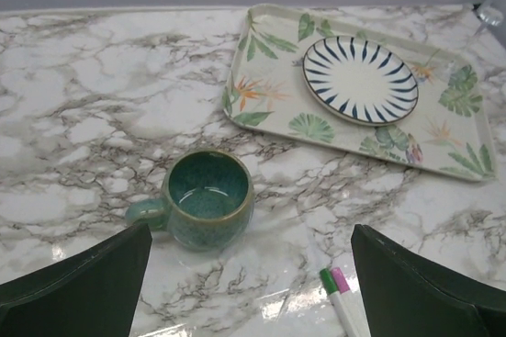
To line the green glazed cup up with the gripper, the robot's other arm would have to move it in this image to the right.
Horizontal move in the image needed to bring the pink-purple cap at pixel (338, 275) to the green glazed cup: left.
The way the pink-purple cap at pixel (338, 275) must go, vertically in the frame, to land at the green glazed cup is up.
